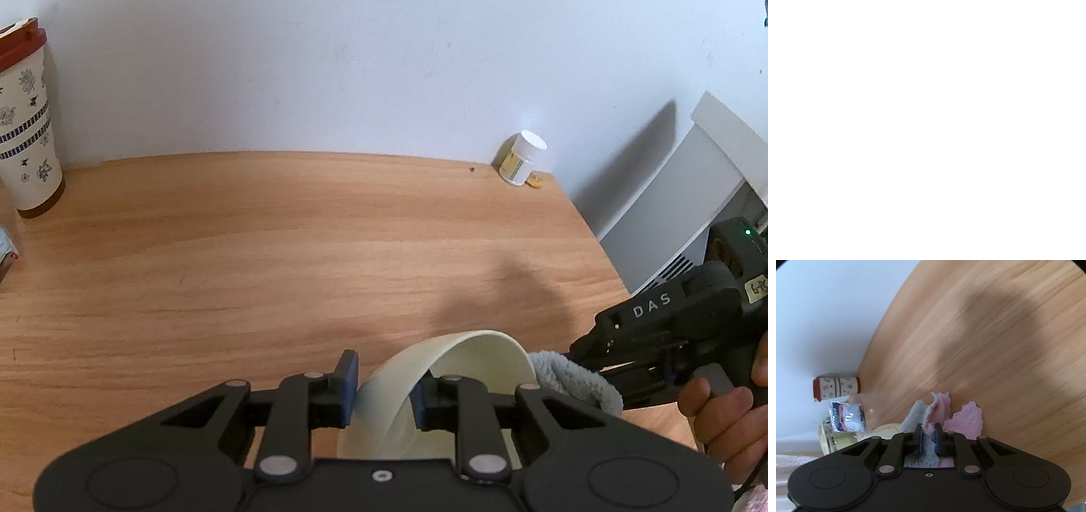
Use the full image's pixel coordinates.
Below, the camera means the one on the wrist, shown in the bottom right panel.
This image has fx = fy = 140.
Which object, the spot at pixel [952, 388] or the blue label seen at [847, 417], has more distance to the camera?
The more distant is the blue label seen at [847, 417].
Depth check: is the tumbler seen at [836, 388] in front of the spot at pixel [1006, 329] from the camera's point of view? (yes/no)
no
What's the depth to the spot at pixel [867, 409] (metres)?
It's 0.453 metres away.
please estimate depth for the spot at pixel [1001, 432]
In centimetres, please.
Estimated at 14.8 centimetres.
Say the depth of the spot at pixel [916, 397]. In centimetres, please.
The depth is 25.0 centimetres.
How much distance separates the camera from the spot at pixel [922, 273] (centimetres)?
I'd say 19.2 centimetres.
